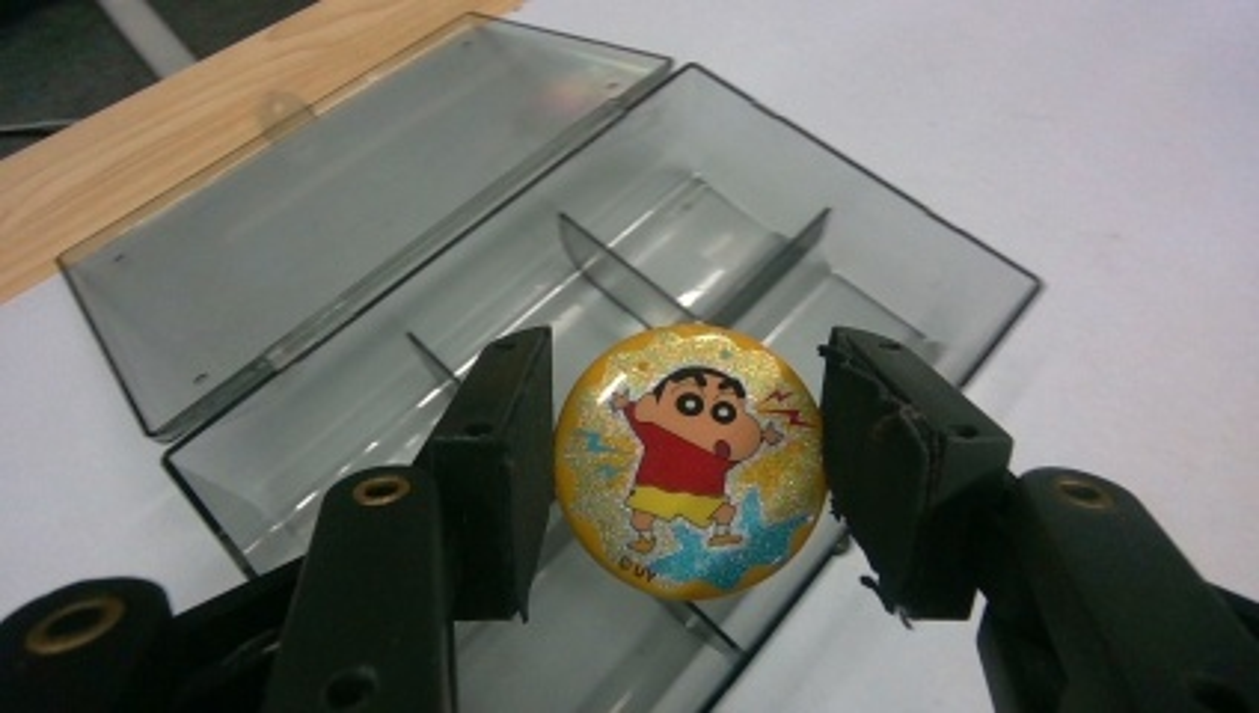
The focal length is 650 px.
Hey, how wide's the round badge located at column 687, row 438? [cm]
3.7 cm

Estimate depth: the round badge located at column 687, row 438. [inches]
3.5 in

